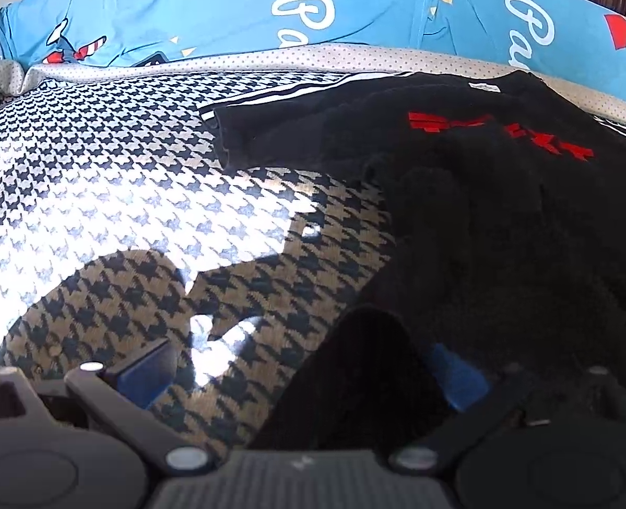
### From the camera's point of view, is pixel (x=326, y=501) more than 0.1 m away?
no

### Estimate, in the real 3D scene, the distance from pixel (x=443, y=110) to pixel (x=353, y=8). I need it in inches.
8.1

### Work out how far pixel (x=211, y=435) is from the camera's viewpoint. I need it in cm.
15.5

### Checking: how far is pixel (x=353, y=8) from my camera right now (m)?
0.431

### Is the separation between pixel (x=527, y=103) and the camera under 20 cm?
no

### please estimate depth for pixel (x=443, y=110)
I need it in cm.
35.7

